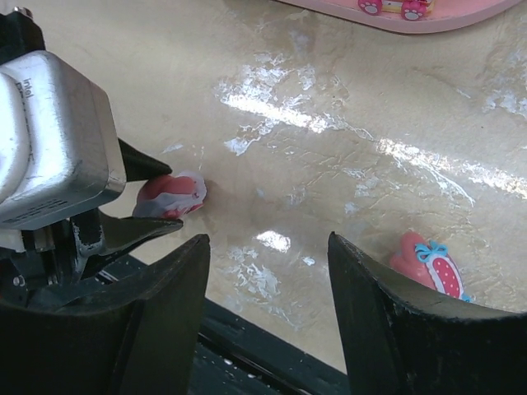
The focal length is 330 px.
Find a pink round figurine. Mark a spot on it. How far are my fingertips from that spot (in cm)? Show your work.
Where the fingertips would meet: at (267, 241), depth ≈ 14.9 cm
Pink round figurine: at (169, 197), depth ≈ 23.2 cm
Ahead = object depth − fingertip depth = 23.2 − 14.9 = 8.3 cm
Right of the fingertips ≈ -7.1 cm
Down from the fingertips ≈ -2.2 cm
Total distance = √(ahead² + right² + down²) = √(8.3² + (-7.1)² + (-2.2)²) = 11.1 cm
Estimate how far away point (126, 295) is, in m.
0.078
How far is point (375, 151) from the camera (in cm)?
24.5
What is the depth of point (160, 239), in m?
0.317
